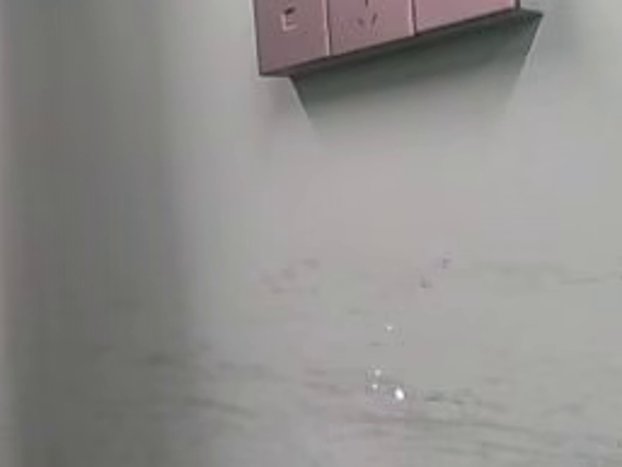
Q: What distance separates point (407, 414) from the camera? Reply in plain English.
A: That's 81.9 centimeters.
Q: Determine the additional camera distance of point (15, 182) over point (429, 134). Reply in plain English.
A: Estimated 44.2 centimeters.
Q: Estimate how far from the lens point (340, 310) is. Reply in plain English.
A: 86.7 centimeters, roughly.
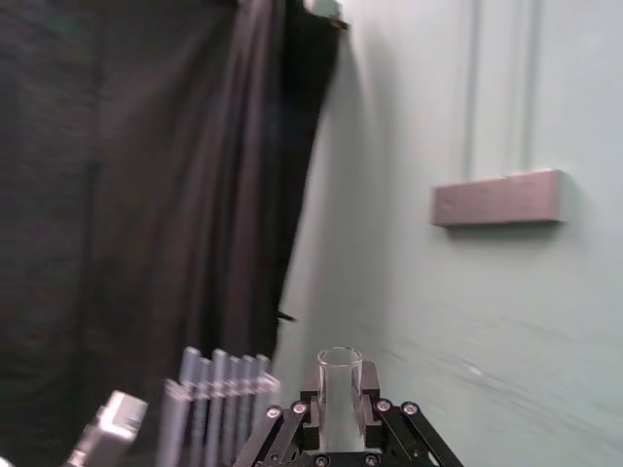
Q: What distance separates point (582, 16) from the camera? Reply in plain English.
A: That's 51.0 centimeters.
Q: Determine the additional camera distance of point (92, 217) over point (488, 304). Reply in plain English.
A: Estimated 45.1 centimeters.
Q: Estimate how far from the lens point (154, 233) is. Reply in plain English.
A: 107.6 centimeters, roughly.
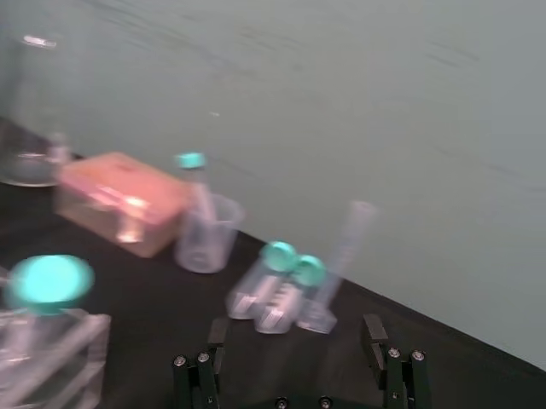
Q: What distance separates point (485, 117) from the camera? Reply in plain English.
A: That's 53.6 centimeters.
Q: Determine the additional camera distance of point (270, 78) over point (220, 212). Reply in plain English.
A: Estimated 29.0 centimeters.
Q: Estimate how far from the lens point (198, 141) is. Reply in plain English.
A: 71.9 centimeters, roughly.
